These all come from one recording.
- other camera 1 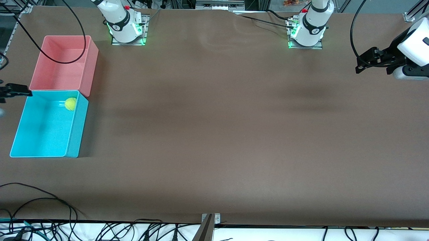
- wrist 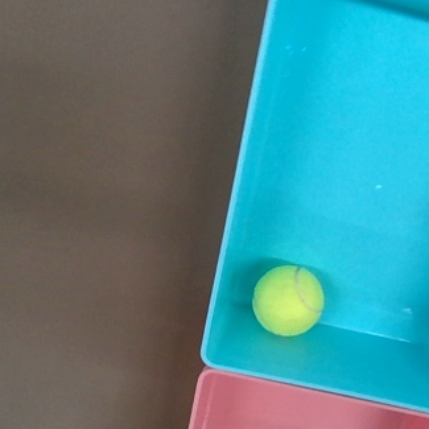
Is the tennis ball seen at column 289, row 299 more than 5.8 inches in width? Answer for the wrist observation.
no
